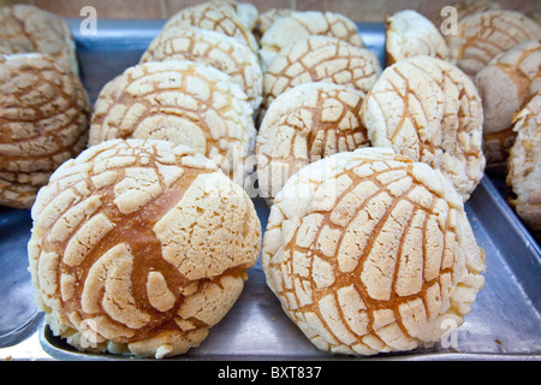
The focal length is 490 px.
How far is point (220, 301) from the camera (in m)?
0.276
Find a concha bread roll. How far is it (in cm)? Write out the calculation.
Pixel: (141, 248)
Edges: (37, 286), (251, 205)
Apparent span = √((251 - 37)² + (286 - 205)²) = 229 px
True span ≈ 12.0 cm
Distance = focal length · true span / apparent span = 490 · 12.0 / 229 = 25.7 cm
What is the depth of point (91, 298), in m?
0.248
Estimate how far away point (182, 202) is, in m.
0.259
